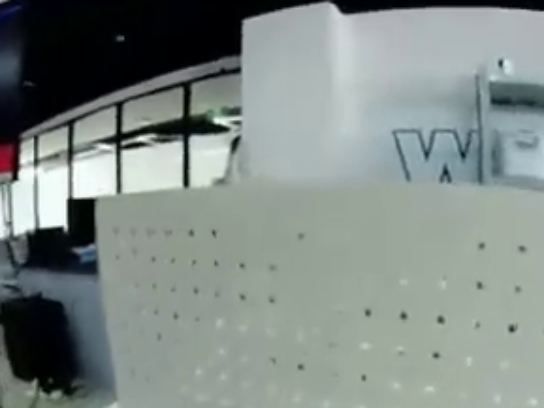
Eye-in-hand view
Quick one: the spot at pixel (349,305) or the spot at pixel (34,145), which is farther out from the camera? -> the spot at pixel (34,145)
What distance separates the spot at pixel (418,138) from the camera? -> about 259 centimeters
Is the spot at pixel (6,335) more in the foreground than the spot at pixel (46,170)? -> yes
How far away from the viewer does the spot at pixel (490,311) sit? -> about 22 centimeters
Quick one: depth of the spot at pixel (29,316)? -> about 222 centimeters
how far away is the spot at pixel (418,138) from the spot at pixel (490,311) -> about 257 centimeters
